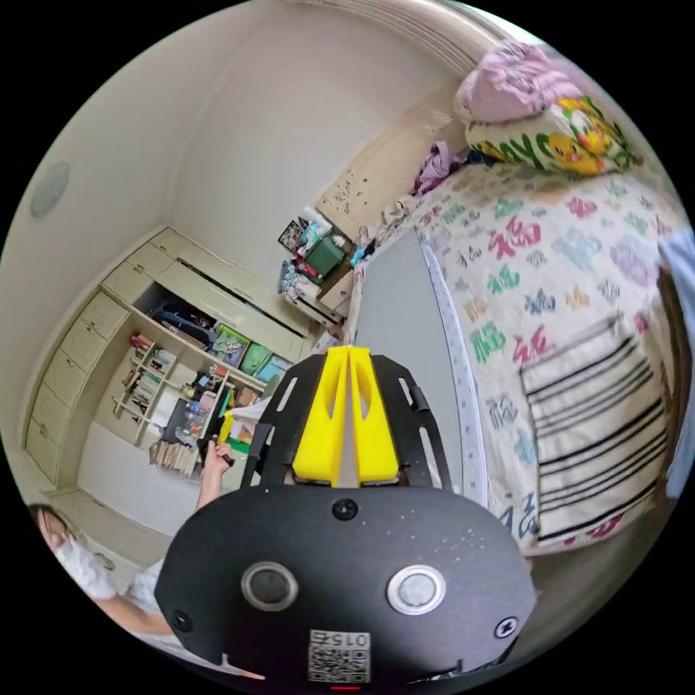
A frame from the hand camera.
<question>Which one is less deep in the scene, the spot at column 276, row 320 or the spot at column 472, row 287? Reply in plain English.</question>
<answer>Looking at the spot at column 276, row 320 and the spot at column 472, row 287, what sits nearer the lens is the spot at column 472, row 287.</answer>
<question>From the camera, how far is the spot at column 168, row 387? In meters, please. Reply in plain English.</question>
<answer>The camera sees the spot at column 168, row 387 at a depth of 1.96 m.</answer>
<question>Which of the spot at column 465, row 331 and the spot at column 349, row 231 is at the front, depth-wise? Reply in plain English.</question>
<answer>Weighing the spot at column 465, row 331 against the spot at column 349, row 231 for camera distance, the nearer is the spot at column 465, row 331.</answer>
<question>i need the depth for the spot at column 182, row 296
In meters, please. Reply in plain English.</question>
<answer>The distance from the camera to the spot at column 182, row 296 is 2.00 m.</answer>
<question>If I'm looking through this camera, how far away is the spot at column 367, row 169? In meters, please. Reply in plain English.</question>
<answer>The range from the camera to the spot at column 367, row 169 is 1.49 m.</answer>
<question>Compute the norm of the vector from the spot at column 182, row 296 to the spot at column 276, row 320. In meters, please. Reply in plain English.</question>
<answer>The spot at column 276, row 320 lies at a distance from the spot at column 182, row 296 of about 1.34 m.</answer>
